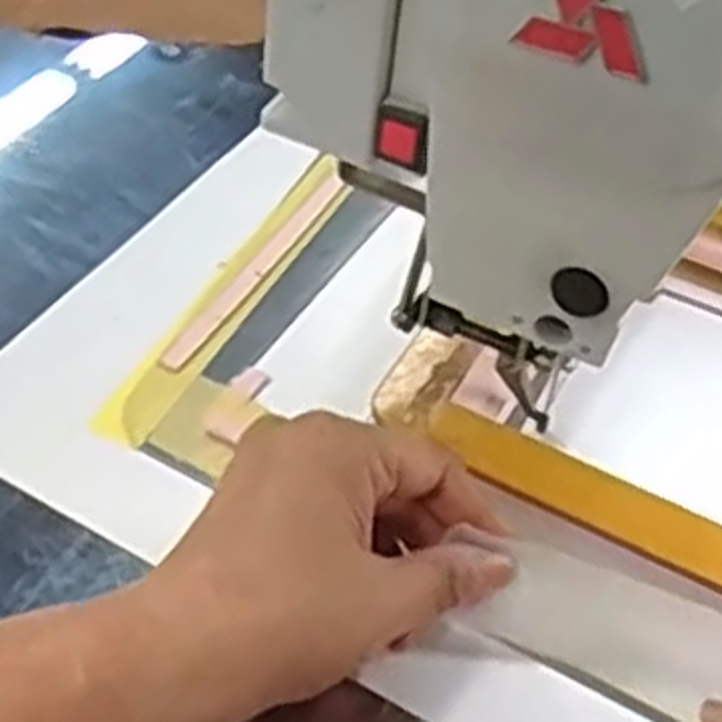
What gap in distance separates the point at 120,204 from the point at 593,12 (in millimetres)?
303

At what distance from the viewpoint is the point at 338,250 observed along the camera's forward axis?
55.7 cm

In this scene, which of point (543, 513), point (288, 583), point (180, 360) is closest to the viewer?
point (288, 583)

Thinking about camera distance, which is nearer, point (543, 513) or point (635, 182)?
point (635, 182)

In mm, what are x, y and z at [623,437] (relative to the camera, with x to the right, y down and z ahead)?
(105, 30, 506)

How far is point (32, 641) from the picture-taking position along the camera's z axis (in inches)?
12.54

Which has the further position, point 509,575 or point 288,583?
point 509,575

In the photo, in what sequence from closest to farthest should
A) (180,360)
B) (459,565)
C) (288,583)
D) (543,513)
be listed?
(288,583)
(459,565)
(543,513)
(180,360)

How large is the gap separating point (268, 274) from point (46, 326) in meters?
0.099

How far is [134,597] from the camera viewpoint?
1.098 feet

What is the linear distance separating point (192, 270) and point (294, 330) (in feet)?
0.188

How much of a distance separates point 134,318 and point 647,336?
0.736 feet

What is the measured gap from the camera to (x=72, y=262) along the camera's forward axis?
0.534m

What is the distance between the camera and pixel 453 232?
40.3 centimetres

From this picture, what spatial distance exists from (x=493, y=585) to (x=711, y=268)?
0.200 m

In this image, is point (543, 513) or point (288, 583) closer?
point (288, 583)

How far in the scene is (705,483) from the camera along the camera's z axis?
51.3 centimetres

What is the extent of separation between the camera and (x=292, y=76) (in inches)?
15.27

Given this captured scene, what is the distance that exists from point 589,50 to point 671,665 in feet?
0.676

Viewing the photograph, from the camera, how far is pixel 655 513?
1.457 feet

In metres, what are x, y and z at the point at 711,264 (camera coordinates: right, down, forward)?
(0.148, -0.042, 0.531)

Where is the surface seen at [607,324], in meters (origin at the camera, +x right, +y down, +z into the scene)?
(0.077, -0.012, 0.393)

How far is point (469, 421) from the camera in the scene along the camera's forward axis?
469 millimetres
